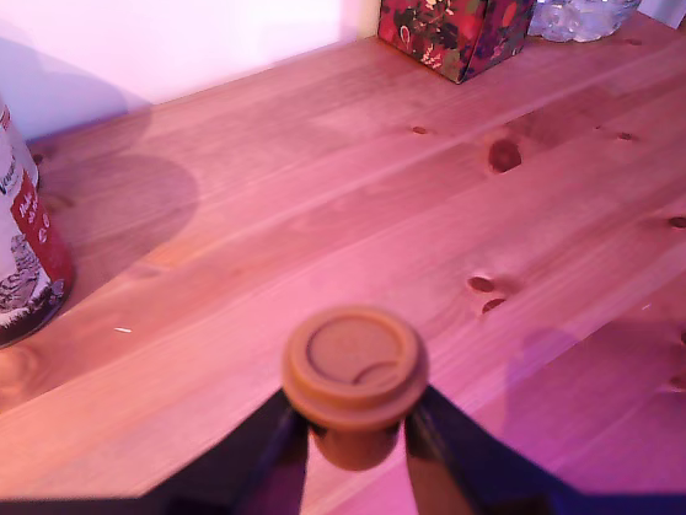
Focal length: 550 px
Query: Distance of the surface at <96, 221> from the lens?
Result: approx. 0.396m
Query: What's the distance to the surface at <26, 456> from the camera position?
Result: approx. 0.283m
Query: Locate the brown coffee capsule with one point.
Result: <353, 374>
